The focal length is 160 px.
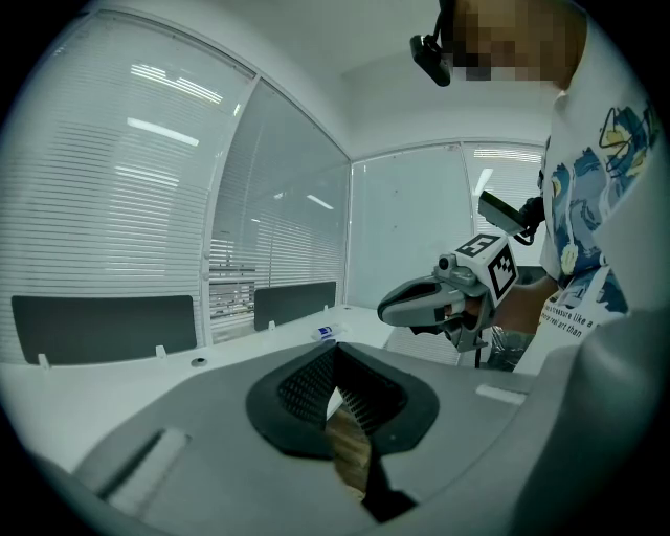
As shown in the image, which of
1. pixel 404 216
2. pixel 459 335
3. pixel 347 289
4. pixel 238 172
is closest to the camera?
pixel 459 335

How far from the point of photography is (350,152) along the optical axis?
1.574 m

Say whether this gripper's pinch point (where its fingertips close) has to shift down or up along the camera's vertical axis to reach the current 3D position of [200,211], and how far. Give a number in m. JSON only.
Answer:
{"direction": "up", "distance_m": 0.283}

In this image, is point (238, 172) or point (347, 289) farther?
point (347, 289)

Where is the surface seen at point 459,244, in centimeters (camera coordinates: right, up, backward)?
(98.6, 16.0, -106.0)

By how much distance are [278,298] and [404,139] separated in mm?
1845

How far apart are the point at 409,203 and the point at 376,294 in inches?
34.68

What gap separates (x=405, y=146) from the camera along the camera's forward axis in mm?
1258

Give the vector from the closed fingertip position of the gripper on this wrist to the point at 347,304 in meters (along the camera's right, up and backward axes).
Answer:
(0.117, -0.347, -1.453)

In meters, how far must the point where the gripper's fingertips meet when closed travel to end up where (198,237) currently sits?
0.759

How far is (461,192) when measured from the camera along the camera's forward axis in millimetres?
1042

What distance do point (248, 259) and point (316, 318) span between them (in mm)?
632

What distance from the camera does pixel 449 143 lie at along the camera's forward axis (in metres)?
1.057

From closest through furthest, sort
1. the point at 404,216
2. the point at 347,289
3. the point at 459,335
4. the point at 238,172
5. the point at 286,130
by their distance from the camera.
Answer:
1. the point at 459,335
2. the point at 238,172
3. the point at 286,130
4. the point at 404,216
5. the point at 347,289

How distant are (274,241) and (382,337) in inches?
33.51

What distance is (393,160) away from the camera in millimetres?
1356

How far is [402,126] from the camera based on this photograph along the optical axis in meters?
1.284

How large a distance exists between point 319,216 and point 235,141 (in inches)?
30.67

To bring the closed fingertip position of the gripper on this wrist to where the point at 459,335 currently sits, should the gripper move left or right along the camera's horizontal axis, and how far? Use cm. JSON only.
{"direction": "right", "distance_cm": 17.7}

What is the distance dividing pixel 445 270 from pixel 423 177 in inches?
56.74

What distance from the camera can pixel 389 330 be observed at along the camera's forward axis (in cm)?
95.6

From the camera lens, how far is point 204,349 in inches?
20.74

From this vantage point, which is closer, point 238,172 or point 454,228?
point 238,172

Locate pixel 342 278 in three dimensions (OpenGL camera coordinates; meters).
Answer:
(0.081, -0.143, -1.559)

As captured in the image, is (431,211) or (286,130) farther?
(431,211)

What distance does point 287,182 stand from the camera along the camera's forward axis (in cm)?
94.9

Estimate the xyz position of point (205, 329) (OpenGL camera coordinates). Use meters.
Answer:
(-0.573, -0.288, -0.559)
